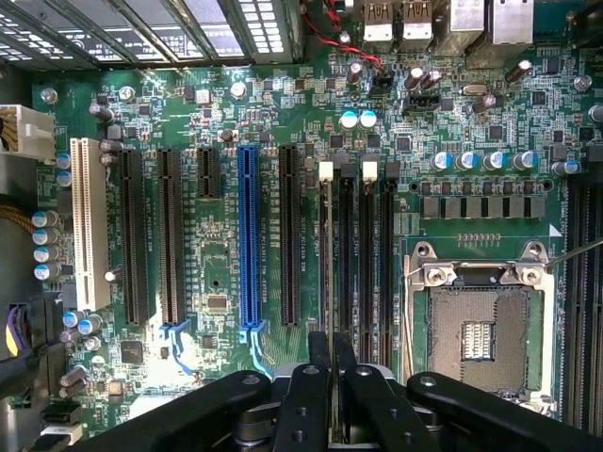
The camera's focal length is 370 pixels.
Estimate the true distance between the CPU socket @ (481,330) and the motherboard @ (218,272). I need it in cm. Round it.
=> 14 cm
Judging from the image, how far is the spot at pixel (300,217) from the spot at pixel (75,433) (cm)? Round it.
=> 17 cm
I'd like the distance from the camera to the spot at pixel (75,433). I need it in cm. Round it.
=> 20 cm
How much distance separates the camera from the motherboard @ (218,272) (cm)? Round it.
=> 20 cm
Can you tell how far the CPU socket @ (481,330) is from the camera (cm)? Round it.
=> 19 cm
How far into the scene is the spot at pixel (343,213), counting from the camera (cm)? Round it.
=> 19 cm
